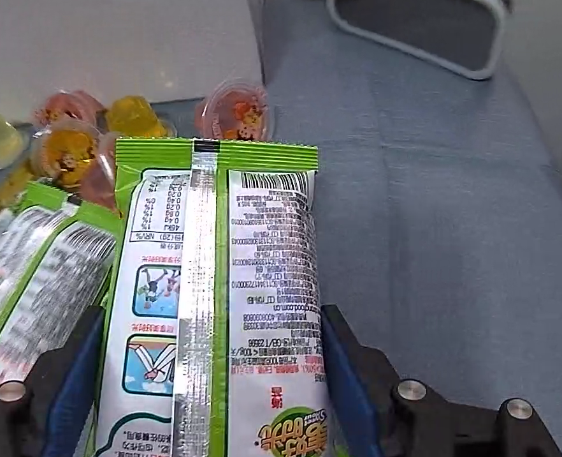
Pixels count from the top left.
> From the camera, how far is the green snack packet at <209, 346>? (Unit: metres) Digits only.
0.098
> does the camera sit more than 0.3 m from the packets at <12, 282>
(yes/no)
No.
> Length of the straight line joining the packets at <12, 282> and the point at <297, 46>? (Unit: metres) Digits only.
0.249
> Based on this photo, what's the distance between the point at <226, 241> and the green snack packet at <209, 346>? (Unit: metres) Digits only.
0.033
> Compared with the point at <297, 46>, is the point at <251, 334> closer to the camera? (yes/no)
Yes.
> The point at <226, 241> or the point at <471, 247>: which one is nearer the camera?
point at <226, 241>
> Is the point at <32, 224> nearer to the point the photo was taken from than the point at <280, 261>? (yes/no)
No.
